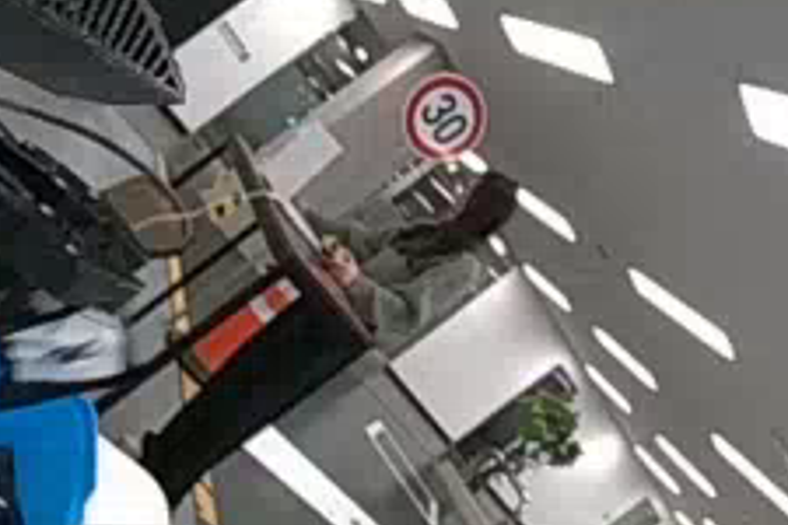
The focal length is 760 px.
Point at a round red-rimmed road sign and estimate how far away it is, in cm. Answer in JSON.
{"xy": [446, 117], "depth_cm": 407.5}
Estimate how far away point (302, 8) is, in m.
7.273
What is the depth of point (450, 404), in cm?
816.5
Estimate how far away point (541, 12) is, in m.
4.315
